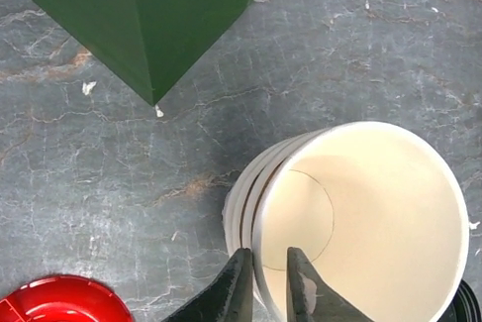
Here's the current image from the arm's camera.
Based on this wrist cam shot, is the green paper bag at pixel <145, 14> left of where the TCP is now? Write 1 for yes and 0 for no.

1

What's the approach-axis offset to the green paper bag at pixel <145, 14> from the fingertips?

About 5.9 centimeters.

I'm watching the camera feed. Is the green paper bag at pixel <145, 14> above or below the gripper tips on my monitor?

Above.

